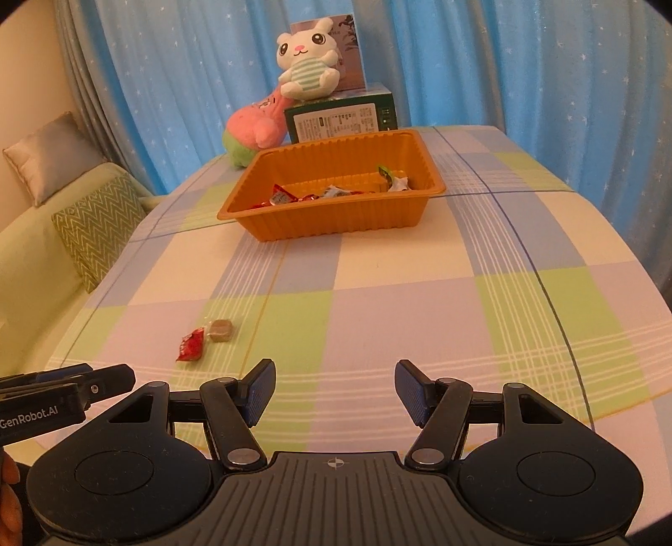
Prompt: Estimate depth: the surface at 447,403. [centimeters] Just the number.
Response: 7.8

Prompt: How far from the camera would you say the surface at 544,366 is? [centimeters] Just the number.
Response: 21.0

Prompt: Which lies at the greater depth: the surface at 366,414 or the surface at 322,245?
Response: surface at 322,245

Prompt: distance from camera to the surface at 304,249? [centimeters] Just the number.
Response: 38.5

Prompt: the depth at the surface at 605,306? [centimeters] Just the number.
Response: 22.9

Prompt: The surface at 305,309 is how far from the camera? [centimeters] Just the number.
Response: 31.1

